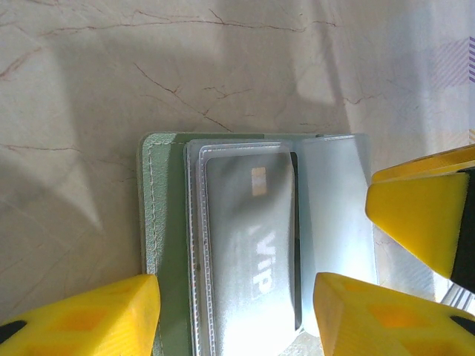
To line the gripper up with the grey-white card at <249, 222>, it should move 0.5 cm right and 0.7 cm up.
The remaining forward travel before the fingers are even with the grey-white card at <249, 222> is 2.6 cm.
